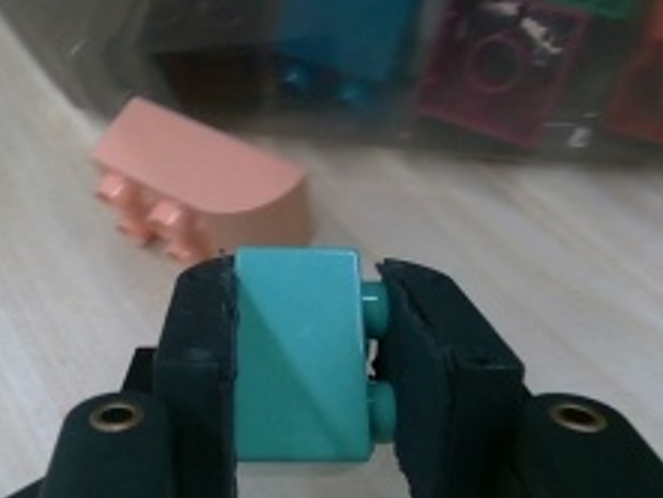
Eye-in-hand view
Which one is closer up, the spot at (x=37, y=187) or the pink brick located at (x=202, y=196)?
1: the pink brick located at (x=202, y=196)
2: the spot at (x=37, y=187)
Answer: 1
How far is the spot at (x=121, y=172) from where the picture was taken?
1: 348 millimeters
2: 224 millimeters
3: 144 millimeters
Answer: 3
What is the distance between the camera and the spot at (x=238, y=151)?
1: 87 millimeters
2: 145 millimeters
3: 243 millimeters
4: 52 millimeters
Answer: 2
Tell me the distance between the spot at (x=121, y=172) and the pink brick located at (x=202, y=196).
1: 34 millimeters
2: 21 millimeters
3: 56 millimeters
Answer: 2
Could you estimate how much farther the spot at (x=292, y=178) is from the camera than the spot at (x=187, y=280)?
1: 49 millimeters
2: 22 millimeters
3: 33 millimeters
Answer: 1
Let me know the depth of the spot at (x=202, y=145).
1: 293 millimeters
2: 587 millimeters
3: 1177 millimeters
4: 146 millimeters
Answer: 4
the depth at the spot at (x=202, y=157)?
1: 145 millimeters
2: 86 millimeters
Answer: 1
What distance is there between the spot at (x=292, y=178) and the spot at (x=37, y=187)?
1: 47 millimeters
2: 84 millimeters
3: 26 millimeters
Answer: 2
